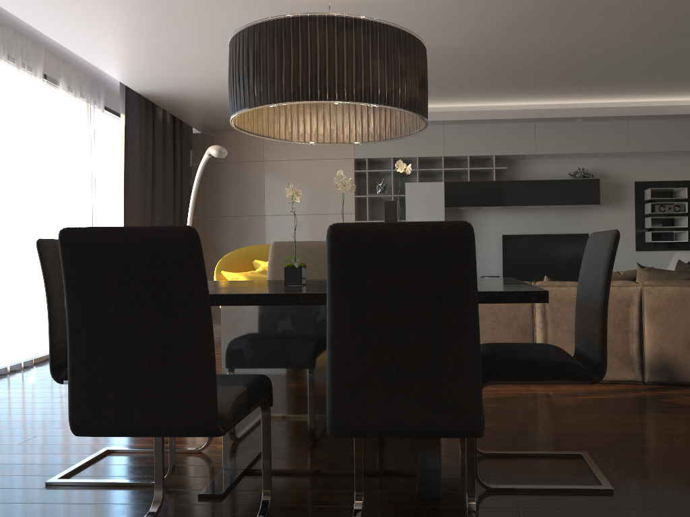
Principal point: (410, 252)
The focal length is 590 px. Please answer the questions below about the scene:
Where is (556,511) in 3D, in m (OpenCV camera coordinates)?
(0.49, 0.88, 2.01)

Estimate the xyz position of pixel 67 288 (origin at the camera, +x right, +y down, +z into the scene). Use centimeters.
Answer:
(-90, 9, 155)

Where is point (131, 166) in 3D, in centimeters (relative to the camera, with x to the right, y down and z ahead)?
(-283, -87, 600)

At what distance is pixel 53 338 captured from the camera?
2.31 m

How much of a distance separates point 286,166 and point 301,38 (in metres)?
5.64

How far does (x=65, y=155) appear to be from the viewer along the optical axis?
209 inches

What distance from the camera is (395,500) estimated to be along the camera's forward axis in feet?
6.97

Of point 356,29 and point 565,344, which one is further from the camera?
point 565,344

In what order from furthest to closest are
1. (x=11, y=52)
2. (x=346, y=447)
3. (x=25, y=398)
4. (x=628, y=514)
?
(x=11, y=52) > (x=25, y=398) > (x=346, y=447) > (x=628, y=514)

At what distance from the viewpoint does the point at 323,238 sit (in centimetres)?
752

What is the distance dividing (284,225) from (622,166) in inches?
174

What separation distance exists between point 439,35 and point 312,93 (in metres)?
2.64

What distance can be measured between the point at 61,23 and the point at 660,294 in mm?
4418

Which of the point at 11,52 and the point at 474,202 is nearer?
the point at 11,52

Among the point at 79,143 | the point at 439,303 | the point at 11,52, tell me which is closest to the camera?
the point at 439,303

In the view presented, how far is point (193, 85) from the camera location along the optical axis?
561 centimetres

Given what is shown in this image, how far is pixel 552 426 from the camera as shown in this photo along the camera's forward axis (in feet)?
9.83

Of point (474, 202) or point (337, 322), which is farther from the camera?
point (474, 202)

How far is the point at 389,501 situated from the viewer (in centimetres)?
212

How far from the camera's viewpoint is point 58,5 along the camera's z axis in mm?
3776

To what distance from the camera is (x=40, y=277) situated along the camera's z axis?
4.94 metres

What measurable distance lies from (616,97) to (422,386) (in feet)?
20.9

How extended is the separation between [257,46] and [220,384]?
3.84 feet
